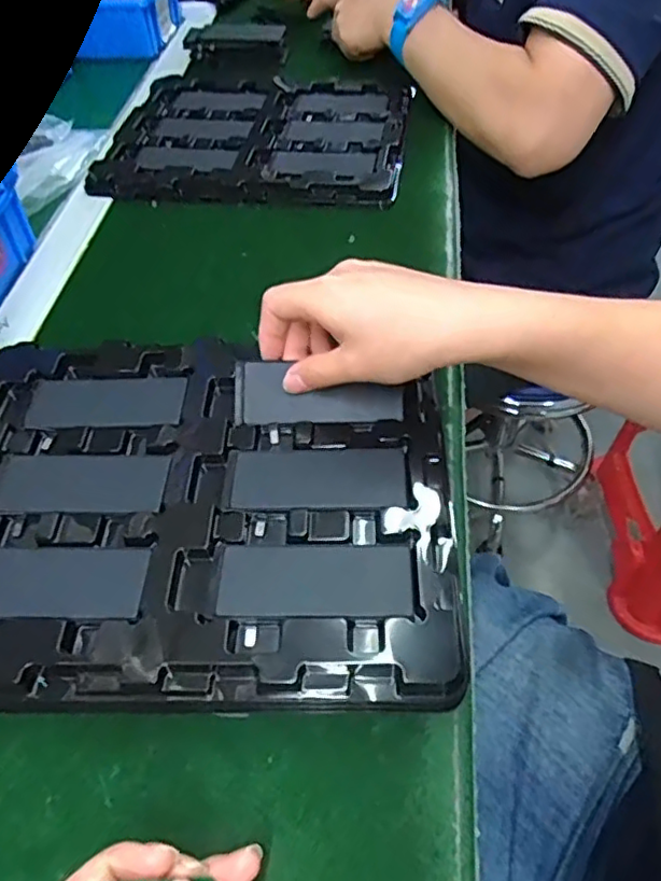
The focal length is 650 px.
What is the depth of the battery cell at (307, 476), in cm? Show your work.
Edges: (231, 481), (406, 479)
Physical span ≈ 9.3 cm
Span in the image = √((406 - 231)² + (481 - 479)²) = 175 px
Distance from the camera = focal length × physical span / span in the image = 650 × 9.3 / 175 = 34.5 cm
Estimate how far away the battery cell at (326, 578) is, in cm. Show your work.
Edges: (218, 582), (413, 582)
Physical span ≈ 9.3 cm
Span in the image = 413 - 218 = 195 px
Distance from the camera = focal length × physical span / span in the image = 650 × 9.3 / 195 = 31.0 cm
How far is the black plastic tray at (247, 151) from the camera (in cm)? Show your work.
Edges: (89, 168), (401, 174)
Physical span ≈ 30.1 cm
Span in the image = √((401 - 89)² + (174 - 168)²) = 312 px
Distance from the camera = focal length × physical span / span in the image = 650 × 30.1 / 312 = 62.7 cm
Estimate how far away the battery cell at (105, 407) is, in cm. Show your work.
Edges: (29, 404), (184, 400)
Physical span ≈ 9.3 cm
Span in the image = √((184 - 29)² + (404 - 400)²) = 155 px
Distance from the camera = focal length × physical span / span in the image = 650 × 9.3 / 155 = 39.0 cm
